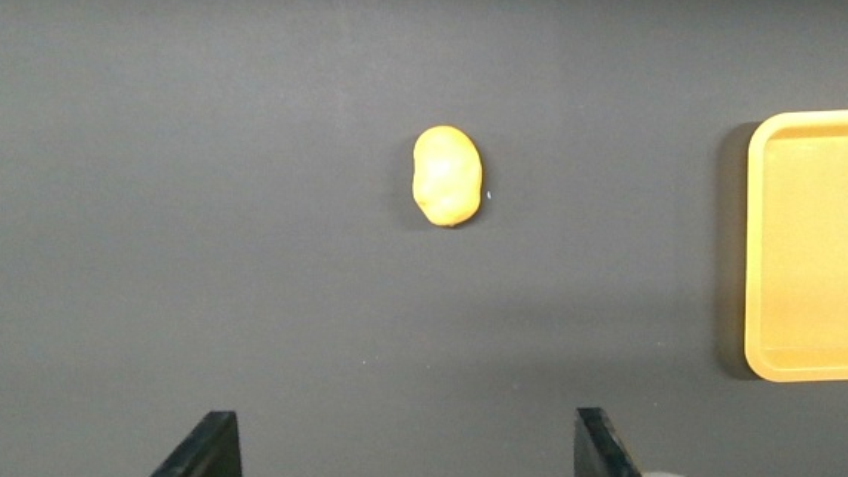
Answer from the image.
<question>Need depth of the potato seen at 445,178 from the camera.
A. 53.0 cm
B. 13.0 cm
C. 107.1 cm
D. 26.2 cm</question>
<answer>A</answer>
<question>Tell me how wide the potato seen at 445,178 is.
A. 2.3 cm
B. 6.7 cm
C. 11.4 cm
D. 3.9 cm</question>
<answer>B</answer>
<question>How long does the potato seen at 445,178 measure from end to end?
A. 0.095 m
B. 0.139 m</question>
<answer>A</answer>
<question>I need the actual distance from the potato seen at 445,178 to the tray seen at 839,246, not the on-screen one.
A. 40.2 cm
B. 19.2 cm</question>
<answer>A</answer>
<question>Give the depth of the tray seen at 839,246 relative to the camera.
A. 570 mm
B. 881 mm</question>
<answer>A</answer>
